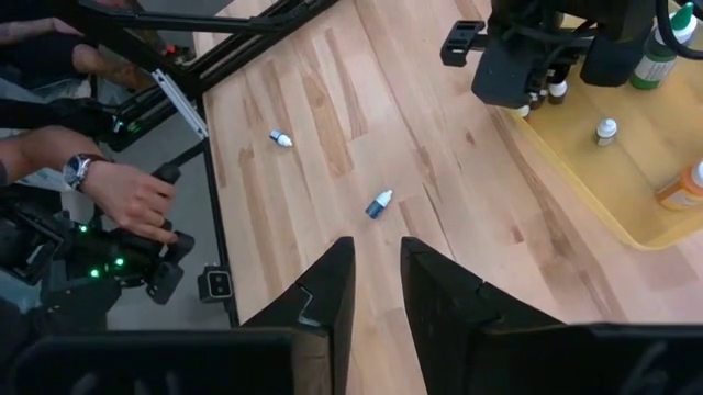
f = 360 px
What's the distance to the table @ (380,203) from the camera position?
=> around 0.515 meters
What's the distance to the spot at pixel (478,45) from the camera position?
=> around 0.395 meters
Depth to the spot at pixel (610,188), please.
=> around 0.409 meters
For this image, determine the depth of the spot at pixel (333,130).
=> around 0.601 meters
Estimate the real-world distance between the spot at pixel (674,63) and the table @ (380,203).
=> around 0.361 meters
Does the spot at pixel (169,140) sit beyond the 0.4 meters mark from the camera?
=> yes
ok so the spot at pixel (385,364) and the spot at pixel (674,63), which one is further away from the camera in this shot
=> the spot at pixel (385,364)
